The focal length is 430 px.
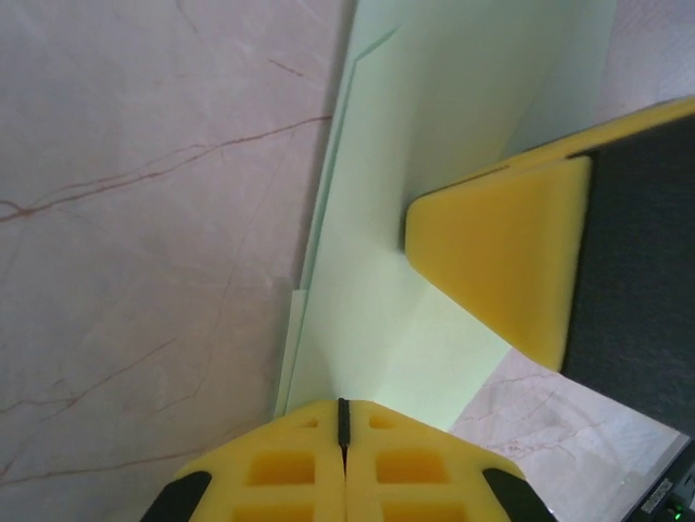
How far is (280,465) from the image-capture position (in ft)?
0.23

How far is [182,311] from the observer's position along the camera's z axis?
0.07 m

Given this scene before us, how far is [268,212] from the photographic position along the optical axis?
3.01 inches

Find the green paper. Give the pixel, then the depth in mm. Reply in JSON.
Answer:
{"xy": [445, 120], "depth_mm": 96}

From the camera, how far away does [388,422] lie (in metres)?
0.08

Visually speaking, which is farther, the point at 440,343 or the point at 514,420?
the point at 514,420

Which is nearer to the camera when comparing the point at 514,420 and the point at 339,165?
the point at 339,165

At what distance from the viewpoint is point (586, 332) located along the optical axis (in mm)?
64

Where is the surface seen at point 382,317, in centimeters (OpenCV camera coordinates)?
(1.0, 1.3, 10.0)

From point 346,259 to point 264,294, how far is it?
1.9cm

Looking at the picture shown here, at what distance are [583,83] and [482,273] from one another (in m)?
0.09

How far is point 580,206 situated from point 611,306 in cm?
1.5

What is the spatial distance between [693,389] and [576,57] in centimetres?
10.2

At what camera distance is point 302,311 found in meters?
0.09

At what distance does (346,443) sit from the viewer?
0.07 metres

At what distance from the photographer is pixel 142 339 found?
69 millimetres

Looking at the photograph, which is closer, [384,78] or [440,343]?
[384,78]

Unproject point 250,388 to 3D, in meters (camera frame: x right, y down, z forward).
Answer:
(-0.018, 0.025, 0.083)
